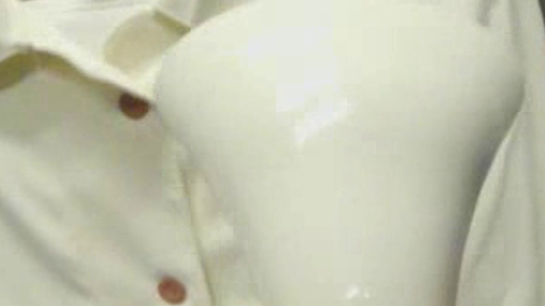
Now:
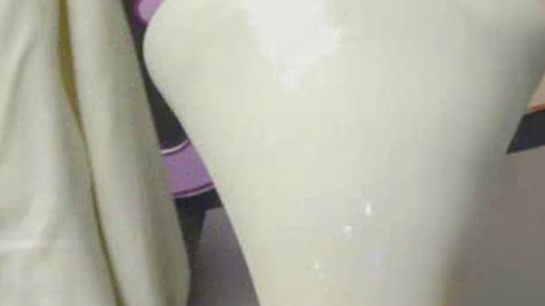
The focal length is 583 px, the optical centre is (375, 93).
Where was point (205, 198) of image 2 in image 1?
hidden
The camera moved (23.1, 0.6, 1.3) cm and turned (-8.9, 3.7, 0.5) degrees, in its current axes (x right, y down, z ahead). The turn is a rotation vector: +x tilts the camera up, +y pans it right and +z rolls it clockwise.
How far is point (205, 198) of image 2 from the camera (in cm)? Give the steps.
In image 1: hidden, so can't triangulate
Estimated depth: about 68.2 cm
